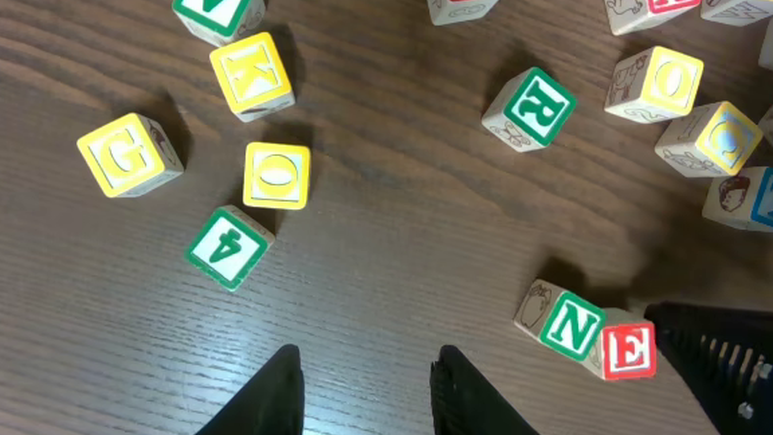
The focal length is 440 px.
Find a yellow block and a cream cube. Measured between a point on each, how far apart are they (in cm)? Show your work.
Yellow block: pixel (275, 161), depth ~ 20.4 cm
Cream cube: pixel (707, 141), depth ~ 22.6 cm
Gap in the image plane ~ 22.2 cm
Depth gap = 22.6 - 20.4 = 2.2 cm
Straight-line distance = sqrt(gap in the image plane**2 + depth gap**2) = sqrt(22.2**2 + 2.2**2) = 22.3 cm
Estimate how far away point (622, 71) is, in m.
0.241
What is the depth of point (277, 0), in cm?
23.0
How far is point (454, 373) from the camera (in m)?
0.078
